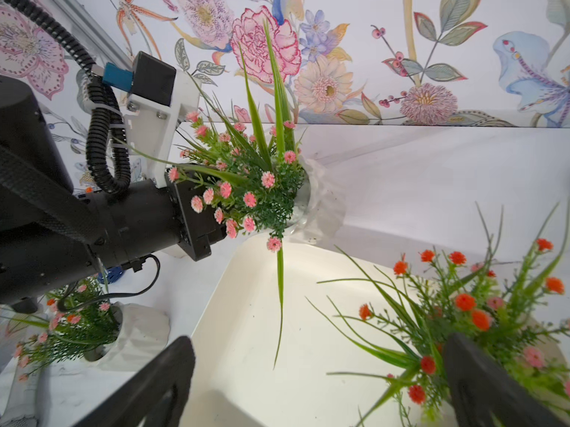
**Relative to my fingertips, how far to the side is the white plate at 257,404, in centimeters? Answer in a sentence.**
The side offset from the fingertips to the white plate at 257,404 works out to 7.7 centimeters left.

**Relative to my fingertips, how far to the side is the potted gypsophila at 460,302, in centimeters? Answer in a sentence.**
The side offset from the fingertips to the potted gypsophila at 460,302 works out to 8.2 centimeters right.

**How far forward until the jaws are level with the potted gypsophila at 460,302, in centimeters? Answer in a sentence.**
Ignoring sideways offset, the potted gypsophila at 460,302 is ahead of the fingertips along the gripper's axis by 4.4 centimeters.

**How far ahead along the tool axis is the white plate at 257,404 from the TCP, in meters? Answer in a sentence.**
Moving straight along its axis, the tool tip reaches the level of the white plate at 257,404 after 0.125 meters.

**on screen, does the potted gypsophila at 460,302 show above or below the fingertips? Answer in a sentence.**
In the photo, the potted gypsophila at 460,302 is above the fingertips.

